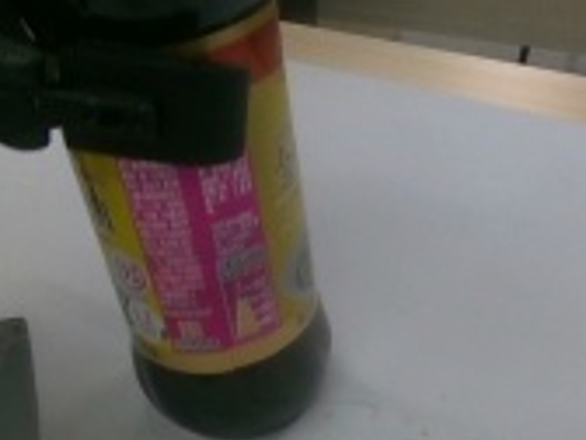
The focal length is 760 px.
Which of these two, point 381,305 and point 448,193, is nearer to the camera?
point 381,305

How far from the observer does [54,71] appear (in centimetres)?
16.2

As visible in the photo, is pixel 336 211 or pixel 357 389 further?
pixel 336 211

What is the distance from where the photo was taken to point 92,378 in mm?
273

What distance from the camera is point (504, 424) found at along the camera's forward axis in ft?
0.764

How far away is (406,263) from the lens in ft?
1.017

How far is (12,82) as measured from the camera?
15.6 cm

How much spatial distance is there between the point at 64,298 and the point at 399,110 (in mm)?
212

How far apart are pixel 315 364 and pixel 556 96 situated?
300 mm

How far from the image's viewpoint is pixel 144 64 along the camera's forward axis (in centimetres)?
16.0

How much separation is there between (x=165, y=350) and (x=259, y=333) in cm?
2.8

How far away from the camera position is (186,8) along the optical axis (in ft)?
0.548

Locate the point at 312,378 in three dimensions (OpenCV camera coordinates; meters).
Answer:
(0.006, 0.051, 0.239)

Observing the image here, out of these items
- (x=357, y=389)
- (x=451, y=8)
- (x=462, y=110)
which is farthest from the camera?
(x=451, y=8)

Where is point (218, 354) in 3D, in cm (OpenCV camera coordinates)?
(-2.1, 3.9, 21.5)

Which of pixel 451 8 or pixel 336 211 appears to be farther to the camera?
pixel 451 8

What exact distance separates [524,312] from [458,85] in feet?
0.823

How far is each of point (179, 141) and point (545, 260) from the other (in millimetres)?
188

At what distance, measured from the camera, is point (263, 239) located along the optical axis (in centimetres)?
20.3

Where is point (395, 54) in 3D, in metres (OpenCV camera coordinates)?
(0.074, -0.117, 0.551)

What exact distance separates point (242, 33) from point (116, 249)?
0.219 feet

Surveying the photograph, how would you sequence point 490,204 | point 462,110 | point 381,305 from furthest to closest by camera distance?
point 462,110
point 490,204
point 381,305

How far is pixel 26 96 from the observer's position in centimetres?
15.8
